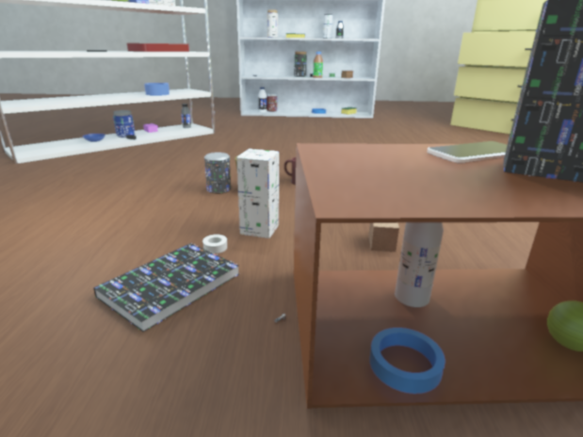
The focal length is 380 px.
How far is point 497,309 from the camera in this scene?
0.656 m

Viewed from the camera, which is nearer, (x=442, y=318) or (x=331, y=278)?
(x=442, y=318)

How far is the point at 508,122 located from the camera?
198.1 centimetres

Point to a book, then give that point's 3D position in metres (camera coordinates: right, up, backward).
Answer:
(165,284), at (-0.225, -0.118, -0.678)

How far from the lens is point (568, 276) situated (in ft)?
2.183

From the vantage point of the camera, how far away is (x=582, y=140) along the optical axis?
0.467 meters

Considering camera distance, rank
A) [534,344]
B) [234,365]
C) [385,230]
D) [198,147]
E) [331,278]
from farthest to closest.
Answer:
[198,147], [385,230], [331,278], [534,344], [234,365]

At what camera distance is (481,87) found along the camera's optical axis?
199.9cm

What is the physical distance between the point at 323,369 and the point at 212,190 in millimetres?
741

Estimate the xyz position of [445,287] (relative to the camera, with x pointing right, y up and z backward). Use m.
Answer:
(0.287, -0.129, -0.712)

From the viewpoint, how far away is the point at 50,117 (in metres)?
2.281

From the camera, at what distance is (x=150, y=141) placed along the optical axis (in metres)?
1.731

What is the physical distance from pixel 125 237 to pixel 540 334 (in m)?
0.834

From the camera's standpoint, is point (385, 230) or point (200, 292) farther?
point (385, 230)

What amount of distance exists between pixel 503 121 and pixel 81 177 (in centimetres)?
198.2

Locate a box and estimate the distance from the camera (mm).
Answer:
(258, 192), 852 mm

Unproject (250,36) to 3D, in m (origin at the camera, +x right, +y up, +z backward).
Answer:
(-0.264, 1.161, -2.423)

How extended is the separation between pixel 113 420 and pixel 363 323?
37.2 cm

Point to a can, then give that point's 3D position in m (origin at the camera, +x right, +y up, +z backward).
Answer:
[218,172], at (-0.217, 0.134, -1.122)

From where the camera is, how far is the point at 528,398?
1.607ft
